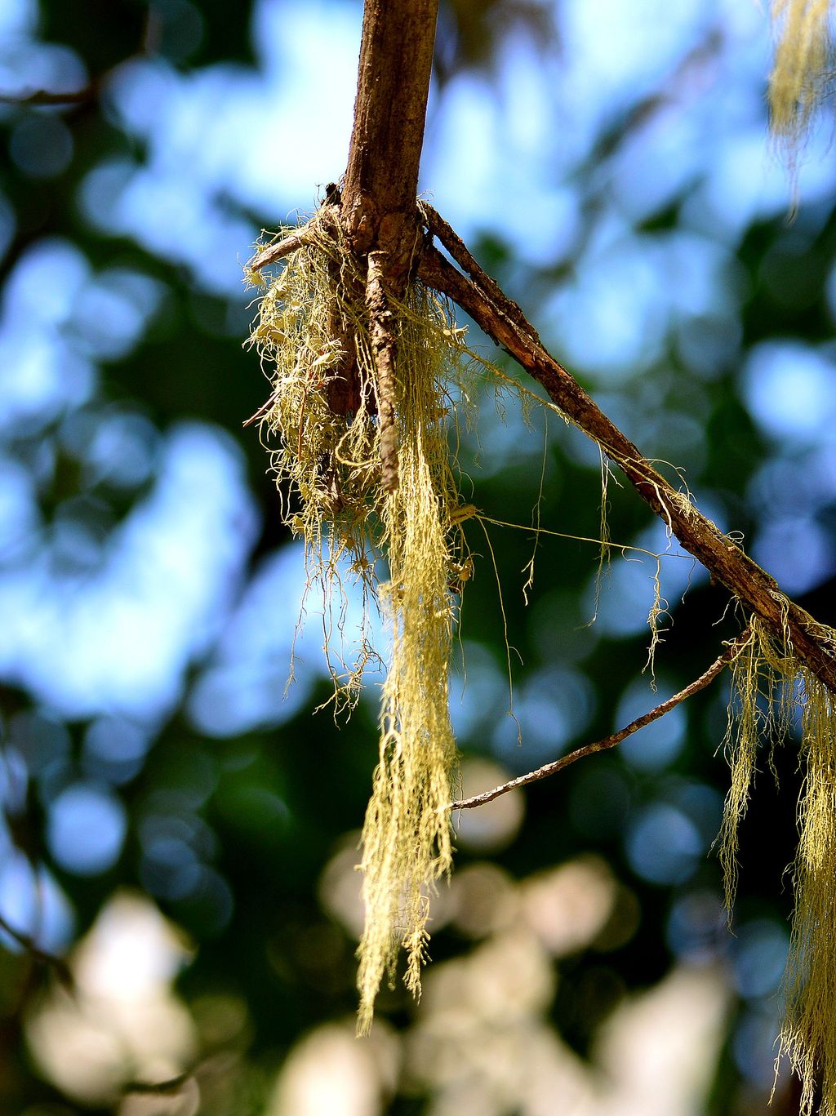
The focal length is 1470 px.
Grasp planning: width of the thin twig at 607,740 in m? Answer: approx. 0.003 meters
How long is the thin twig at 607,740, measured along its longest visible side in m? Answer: approx. 0.081 meters
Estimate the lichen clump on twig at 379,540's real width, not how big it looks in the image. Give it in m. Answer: approx. 0.036 meters
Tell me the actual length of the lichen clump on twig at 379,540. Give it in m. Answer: approx. 0.177 meters
